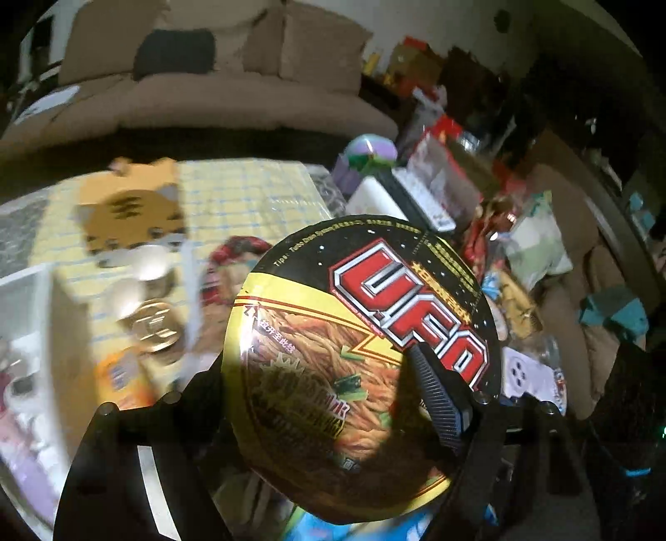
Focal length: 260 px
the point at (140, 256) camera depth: 8.8 inches
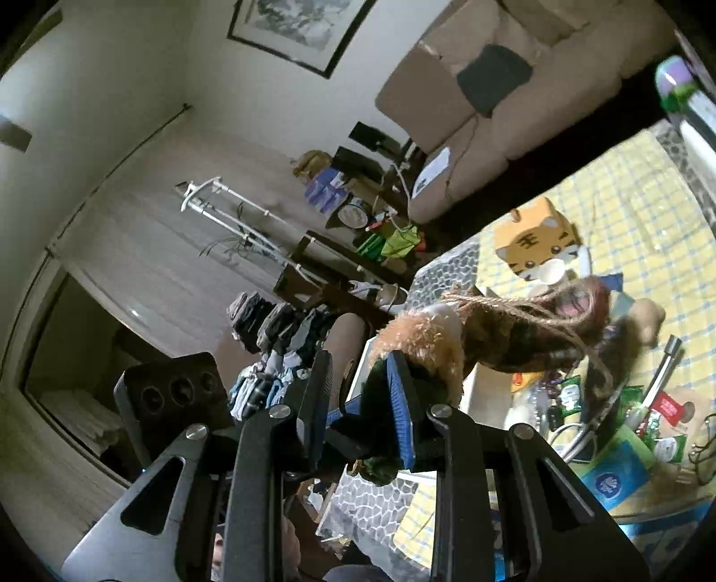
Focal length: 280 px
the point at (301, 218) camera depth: 86.3 inches
